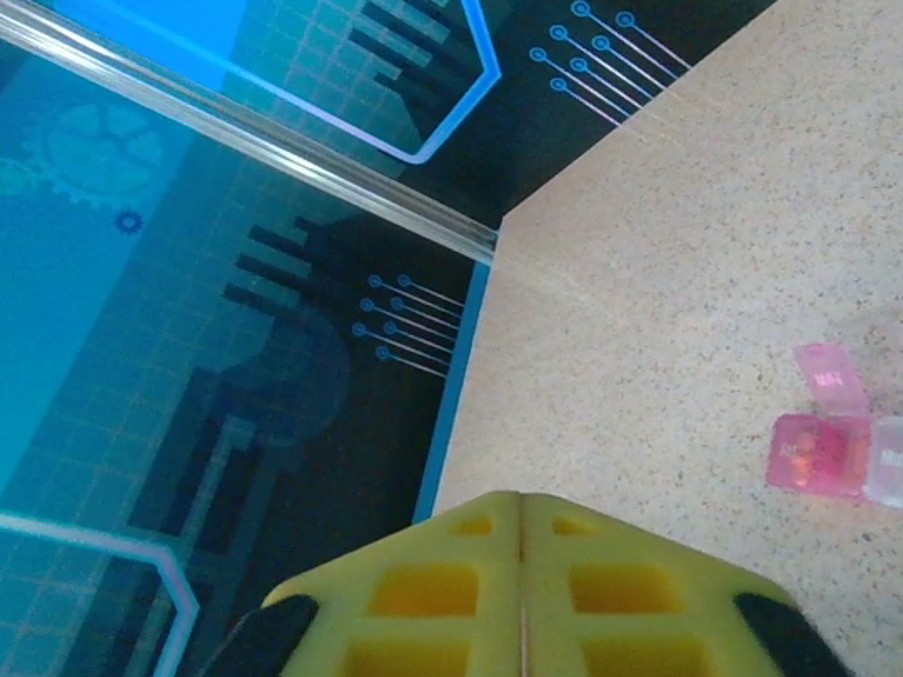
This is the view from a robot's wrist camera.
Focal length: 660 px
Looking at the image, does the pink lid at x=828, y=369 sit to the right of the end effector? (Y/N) Y
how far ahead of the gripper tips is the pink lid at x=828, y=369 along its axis roughly 20 centimetres
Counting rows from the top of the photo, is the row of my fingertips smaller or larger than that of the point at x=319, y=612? smaller
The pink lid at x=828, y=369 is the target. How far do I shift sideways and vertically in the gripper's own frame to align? right 15 centimetres, down 11 centimetres
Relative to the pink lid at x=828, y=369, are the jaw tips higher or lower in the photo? lower
